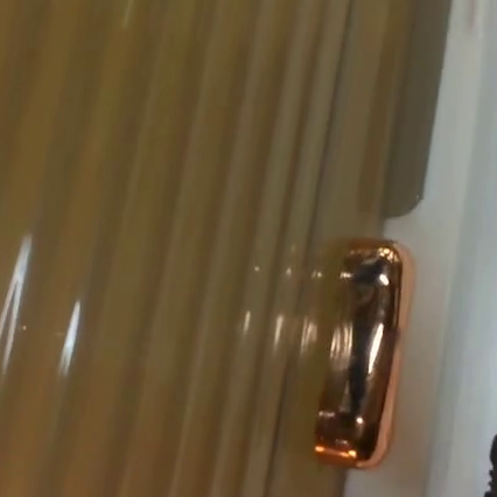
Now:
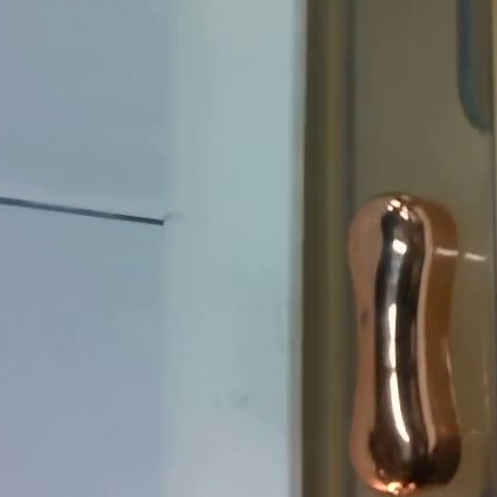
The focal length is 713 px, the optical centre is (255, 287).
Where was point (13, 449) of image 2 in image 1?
out of view
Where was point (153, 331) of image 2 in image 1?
out of view
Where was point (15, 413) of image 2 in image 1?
out of view
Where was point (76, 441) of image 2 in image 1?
out of view
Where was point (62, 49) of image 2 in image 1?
out of view
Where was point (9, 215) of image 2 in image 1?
out of view
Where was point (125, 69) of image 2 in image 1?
out of view
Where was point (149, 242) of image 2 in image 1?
out of view
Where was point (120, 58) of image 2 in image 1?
out of view
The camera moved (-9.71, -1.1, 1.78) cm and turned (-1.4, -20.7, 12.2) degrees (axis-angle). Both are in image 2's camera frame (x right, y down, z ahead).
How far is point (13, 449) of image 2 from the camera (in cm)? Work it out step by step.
In image 1: out of view, so can't triangulate
Estimated depth ≈ 37.2 cm
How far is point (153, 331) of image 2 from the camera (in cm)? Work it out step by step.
In image 1: out of view, so can't triangulate
Estimated depth ≈ 41.0 cm
